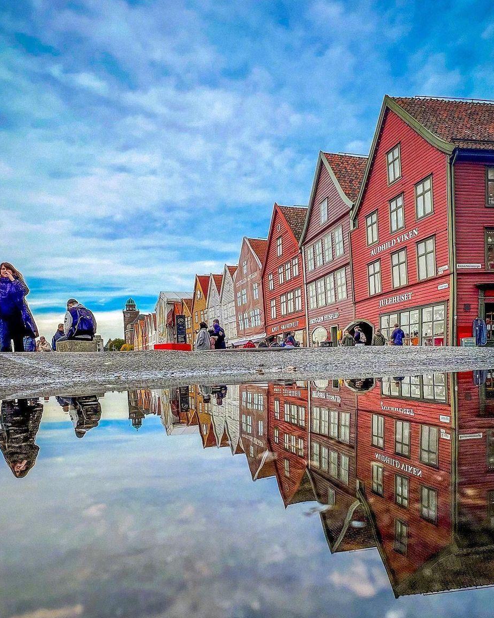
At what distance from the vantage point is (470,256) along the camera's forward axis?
19552 mm

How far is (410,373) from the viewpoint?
8.17 meters

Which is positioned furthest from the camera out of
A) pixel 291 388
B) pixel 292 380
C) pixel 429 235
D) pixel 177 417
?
pixel 429 235

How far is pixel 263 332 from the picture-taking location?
4128 cm

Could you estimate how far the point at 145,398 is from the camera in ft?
16.3

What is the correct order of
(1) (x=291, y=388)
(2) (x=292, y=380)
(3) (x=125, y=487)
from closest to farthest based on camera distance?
1. (3) (x=125, y=487)
2. (1) (x=291, y=388)
3. (2) (x=292, y=380)

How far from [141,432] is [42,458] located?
0.76 metres

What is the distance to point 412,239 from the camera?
22.3 meters

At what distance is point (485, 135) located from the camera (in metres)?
20.9

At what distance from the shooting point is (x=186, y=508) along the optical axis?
1.39m

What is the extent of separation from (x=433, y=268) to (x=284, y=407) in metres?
19.1

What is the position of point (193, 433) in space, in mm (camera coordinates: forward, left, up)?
(2889, 343, -795)

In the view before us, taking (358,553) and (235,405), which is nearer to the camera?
(358,553)

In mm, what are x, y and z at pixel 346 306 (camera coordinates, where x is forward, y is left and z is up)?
(28376, -6279, 166)

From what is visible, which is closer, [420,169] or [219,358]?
[219,358]

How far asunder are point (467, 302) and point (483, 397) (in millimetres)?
16909

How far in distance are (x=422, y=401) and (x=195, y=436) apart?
230 cm

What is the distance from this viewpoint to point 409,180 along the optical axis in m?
22.7

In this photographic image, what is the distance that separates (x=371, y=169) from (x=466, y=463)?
2668cm

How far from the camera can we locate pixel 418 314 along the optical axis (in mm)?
21740

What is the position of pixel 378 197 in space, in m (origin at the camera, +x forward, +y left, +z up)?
(25.38, -7.46, 6.34)

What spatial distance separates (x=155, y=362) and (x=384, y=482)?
931 cm

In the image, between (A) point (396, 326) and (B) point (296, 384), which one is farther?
(A) point (396, 326)
